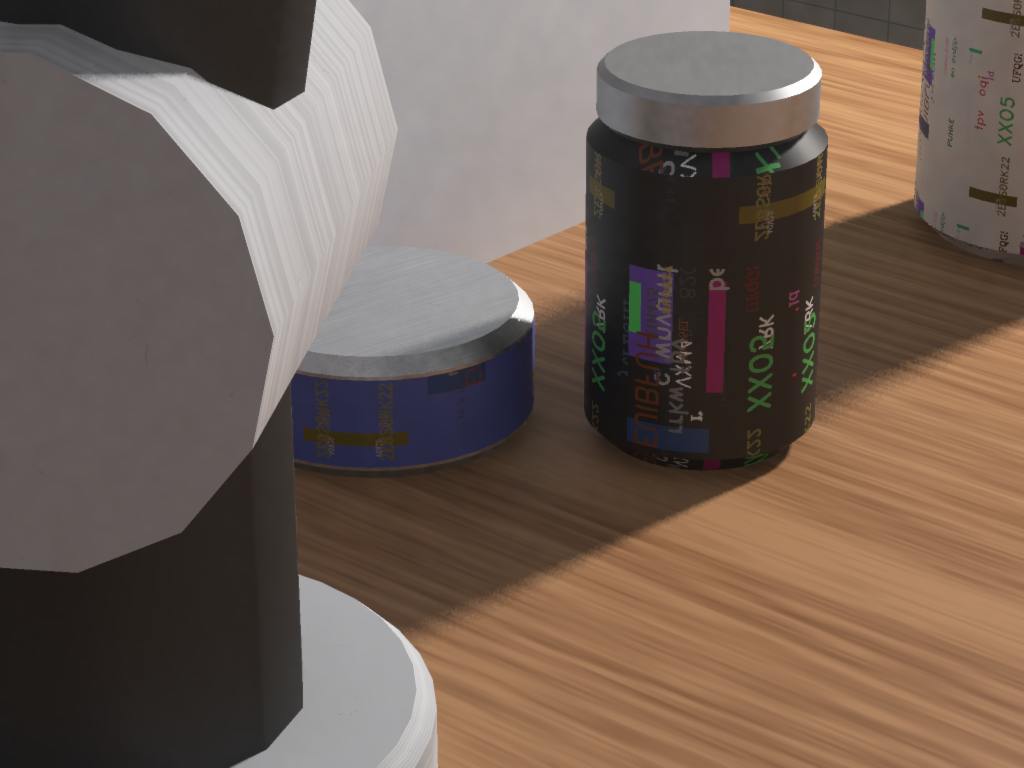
1. How far from the camera would you say the can at (414, 367) is? Answer in centimetres. Spell it out.
Sixty-nine centimetres.
2. How far from the camera would you say point (543, 163) is? Answer in centimetres. Spell it out.
Eighty-five centimetres.
3. How far from the camera would you say the jar at (704, 248) is? Answer in centimetres. Spell it out.
Sixty-eight centimetres.
4. How far from the camera would you say point (991, 75) is? Answer in centimetres. Spell it out.
Eighty-two centimetres.
5. How far from the camera would you say point (98, 586) is? Answer in centimetres. Spell it out.
Forty-nine centimetres.
6. How far from the camera would you say point (141, 11) is? Answer in centimetres. Spell it out.
Forty-five centimetres.
